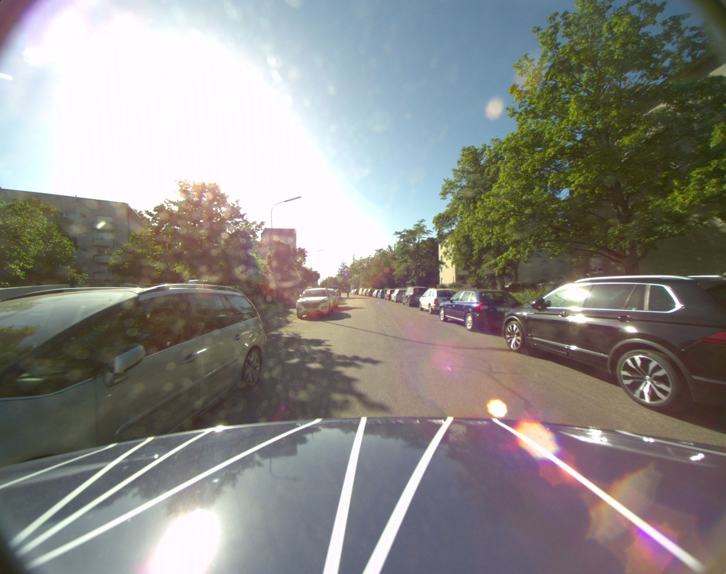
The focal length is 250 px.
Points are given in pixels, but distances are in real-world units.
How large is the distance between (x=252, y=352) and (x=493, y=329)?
8.21 metres

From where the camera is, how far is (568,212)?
11.9 meters

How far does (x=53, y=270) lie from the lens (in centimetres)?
2370

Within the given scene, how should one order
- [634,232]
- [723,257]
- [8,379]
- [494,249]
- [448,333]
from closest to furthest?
[8,379] → [448,333] → [634,232] → [723,257] → [494,249]

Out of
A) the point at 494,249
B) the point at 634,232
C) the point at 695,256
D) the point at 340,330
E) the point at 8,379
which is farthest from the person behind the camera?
the point at 494,249

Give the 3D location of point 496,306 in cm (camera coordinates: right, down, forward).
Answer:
(410, 50, 793)

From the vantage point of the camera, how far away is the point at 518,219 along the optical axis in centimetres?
1472

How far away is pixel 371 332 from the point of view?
29.1ft

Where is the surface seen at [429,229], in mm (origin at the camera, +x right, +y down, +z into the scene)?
(11337, -10549, 44328)

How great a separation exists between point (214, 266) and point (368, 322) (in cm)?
871

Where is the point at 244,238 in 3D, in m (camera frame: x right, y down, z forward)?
(-6.50, -2.80, 13.83)

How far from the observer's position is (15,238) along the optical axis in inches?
573

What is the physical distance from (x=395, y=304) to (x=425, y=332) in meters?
14.1

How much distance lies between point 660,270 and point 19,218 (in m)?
38.9

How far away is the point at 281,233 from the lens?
68912 mm

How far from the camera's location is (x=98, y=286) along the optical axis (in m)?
42.2

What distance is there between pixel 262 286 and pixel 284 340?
1723 cm

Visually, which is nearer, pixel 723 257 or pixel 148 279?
pixel 723 257

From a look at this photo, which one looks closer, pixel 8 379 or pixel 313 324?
pixel 8 379

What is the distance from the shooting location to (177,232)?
11.6 m

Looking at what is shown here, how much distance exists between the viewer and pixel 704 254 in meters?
13.7

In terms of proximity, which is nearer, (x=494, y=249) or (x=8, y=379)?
(x=8, y=379)

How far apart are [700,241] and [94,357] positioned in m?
23.7
